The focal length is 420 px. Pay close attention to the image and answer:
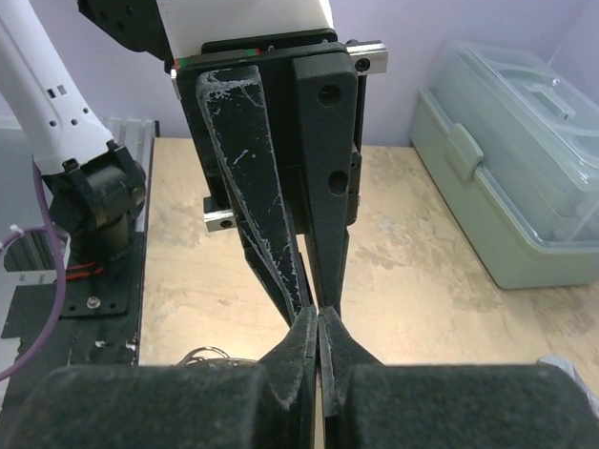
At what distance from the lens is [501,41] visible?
0.746 meters

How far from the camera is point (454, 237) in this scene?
2.180ft

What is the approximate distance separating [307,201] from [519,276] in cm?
51.7

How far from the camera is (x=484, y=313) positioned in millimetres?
562

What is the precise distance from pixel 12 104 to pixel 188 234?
9.87 inches

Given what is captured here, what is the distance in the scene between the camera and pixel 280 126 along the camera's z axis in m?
0.163

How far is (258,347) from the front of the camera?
0.476 meters

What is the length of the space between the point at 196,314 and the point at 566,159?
0.483 meters

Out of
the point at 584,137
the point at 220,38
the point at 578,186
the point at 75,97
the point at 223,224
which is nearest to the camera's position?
the point at 220,38

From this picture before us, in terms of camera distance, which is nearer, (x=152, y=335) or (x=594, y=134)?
(x=152, y=335)

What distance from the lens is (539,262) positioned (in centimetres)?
54.1

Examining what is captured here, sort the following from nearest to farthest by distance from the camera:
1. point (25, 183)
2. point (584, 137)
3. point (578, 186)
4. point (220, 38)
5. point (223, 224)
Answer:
point (220, 38) < point (223, 224) < point (578, 186) < point (584, 137) < point (25, 183)

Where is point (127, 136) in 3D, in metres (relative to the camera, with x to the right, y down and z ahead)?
(-0.284, -0.145, 0.704)

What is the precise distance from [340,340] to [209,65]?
10.0 centimetres

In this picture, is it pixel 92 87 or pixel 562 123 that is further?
pixel 92 87

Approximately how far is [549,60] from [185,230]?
76.2 centimetres

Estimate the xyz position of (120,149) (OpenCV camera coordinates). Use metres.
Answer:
(-0.185, -0.078, 0.440)

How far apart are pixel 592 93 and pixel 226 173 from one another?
805mm

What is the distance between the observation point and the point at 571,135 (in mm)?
524

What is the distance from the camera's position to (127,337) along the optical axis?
0.458 metres

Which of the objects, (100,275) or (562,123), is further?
(562,123)

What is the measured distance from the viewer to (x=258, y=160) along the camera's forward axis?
0.493 feet

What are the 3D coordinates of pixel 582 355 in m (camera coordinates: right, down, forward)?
(0.389, 0.180, 0.539)
